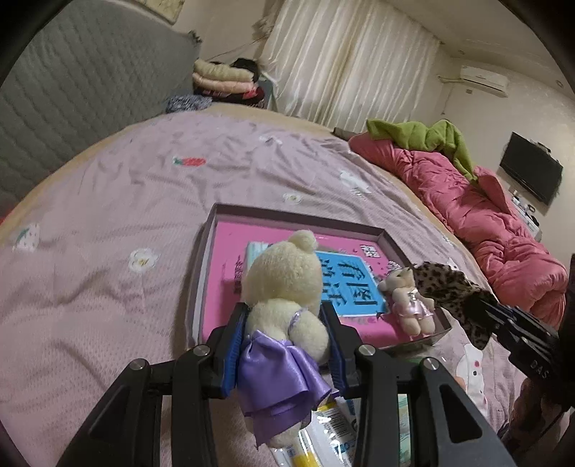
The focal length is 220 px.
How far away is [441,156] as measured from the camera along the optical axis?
2.662 feet

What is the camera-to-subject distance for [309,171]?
21.61 inches

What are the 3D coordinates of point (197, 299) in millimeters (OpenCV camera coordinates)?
(-80, 44, 188)

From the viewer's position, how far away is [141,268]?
0.663ft

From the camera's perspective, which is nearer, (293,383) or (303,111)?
(293,383)

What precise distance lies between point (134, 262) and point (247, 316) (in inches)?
7.14

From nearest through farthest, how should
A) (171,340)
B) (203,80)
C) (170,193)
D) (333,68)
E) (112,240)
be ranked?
(171,340)
(112,240)
(170,193)
(203,80)
(333,68)

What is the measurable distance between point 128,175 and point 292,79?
256.3 cm

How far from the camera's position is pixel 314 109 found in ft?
7.591

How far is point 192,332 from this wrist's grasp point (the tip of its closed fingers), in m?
0.084

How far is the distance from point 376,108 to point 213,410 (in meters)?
3.221

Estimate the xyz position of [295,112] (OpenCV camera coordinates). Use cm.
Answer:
(12.8, -171.1, 234.7)

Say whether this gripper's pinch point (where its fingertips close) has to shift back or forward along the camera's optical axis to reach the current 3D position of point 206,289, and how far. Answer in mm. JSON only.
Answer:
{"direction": "forward", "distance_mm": 84}

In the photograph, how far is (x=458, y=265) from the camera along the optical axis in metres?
0.433

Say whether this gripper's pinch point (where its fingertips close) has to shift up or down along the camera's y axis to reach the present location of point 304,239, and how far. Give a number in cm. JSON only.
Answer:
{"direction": "up", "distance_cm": 4.0}

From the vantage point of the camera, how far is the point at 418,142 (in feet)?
2.762

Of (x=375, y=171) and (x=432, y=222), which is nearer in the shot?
(x=432, y=222)

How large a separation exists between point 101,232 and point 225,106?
1.407 m

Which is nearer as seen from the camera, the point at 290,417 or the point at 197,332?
the point at 290,417

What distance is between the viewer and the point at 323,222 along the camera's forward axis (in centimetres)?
35.3

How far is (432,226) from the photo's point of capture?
1.825 feet

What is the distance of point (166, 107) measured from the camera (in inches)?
34.62

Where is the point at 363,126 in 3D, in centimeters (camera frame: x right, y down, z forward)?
(104.3, -165.7, 247.6)

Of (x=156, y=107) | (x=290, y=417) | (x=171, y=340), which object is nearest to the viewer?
(x=290, y=417)

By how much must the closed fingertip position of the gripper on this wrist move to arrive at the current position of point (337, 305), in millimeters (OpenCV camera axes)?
(61, 28, 114)

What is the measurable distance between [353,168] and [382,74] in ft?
8.482

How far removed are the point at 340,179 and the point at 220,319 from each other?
0.499 m
